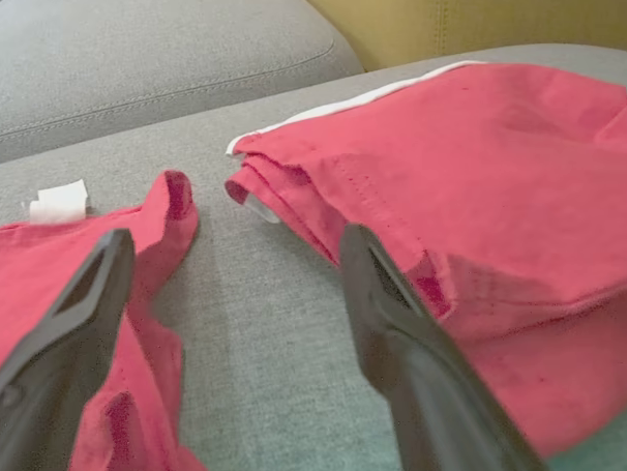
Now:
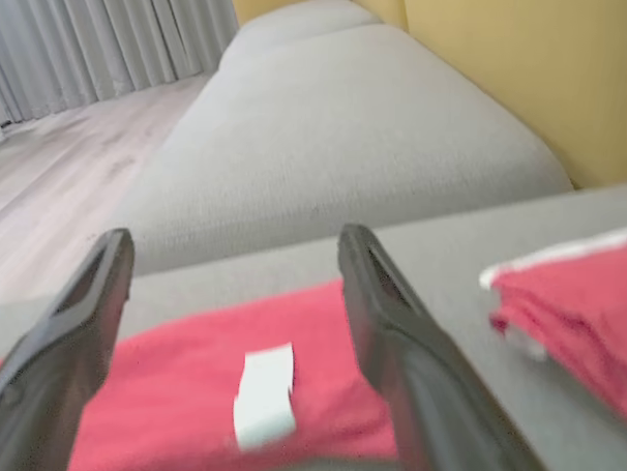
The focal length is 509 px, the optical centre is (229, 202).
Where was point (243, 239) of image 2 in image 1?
[28, 147]
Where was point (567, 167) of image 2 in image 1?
[361, 57]
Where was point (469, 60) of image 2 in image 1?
out of view
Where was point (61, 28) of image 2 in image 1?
out of view
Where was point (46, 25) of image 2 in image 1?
out of view
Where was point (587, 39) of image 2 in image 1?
out of view
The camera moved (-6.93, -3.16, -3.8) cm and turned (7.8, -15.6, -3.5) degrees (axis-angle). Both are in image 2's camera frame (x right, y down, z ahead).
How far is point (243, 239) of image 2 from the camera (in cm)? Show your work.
In image 1: (28, 147)
Lens distortion: small
Corrected for the turn = (28, 147) rotated by (-7.8, 15.6, 3.5) degrees = (178, 211)
Disparity in x = 178 − 243 = -65 px
Pixels from centre = 178 − 229 = -51 px
Depth = (focal length × move right − pixels from centre × move ahead) ÷ disparity = (509 × (-6.93) − (-51) × (-3.8)) ÷ (-65) = (-3527.37 − 193.8) ÷ (-65) = -3721.17 ÷ (-65) = 57.2 cm
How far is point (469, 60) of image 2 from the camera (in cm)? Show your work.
In image 1: out of view, so can't triangulate
Depth ≈ 91.1 cm
